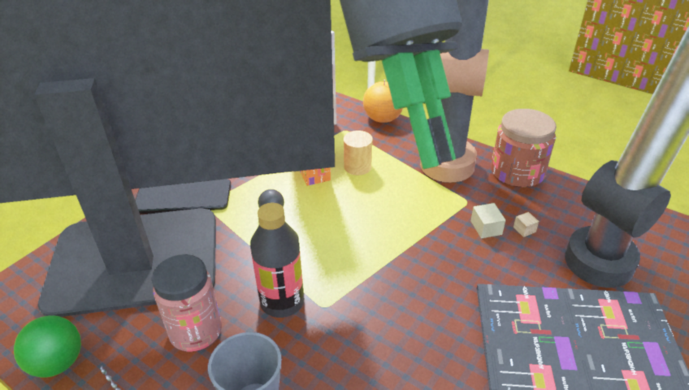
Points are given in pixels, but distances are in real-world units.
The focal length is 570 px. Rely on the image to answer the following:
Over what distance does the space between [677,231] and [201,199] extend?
0.697 meters

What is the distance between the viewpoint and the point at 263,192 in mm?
827

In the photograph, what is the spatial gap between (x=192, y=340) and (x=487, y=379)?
1.105 ft

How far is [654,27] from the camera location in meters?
2.151

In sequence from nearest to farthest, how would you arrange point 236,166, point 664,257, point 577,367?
1. point 577,367
2. point 236,166
3. point 664,257

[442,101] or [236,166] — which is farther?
[442,101]

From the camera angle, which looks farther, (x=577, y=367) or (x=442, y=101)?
(x=442, y=101)

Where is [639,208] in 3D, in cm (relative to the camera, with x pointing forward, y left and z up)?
(64.5, -33.5, -1.5)

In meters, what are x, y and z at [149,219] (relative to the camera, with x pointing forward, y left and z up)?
(0.827, 0.284, -0.036)

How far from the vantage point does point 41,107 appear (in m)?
0.582

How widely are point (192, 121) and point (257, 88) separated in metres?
0.085

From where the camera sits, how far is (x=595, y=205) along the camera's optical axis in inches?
27.07

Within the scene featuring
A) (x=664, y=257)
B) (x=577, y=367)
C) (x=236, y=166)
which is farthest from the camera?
(x=664, y=257)

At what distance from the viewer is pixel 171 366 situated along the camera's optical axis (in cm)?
65.1

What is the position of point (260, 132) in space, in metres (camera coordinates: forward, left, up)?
(0.675, 0.100, 0.075)

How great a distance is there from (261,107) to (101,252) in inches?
11.11

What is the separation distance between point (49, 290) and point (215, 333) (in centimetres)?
23.8

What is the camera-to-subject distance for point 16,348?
0.608 m

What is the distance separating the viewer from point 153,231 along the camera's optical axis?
0.807 meters

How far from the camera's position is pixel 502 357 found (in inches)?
25.37

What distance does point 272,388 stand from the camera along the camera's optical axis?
55.8 cm

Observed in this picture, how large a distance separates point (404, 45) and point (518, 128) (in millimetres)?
488

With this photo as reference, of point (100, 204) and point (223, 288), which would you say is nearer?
point (100, 204)
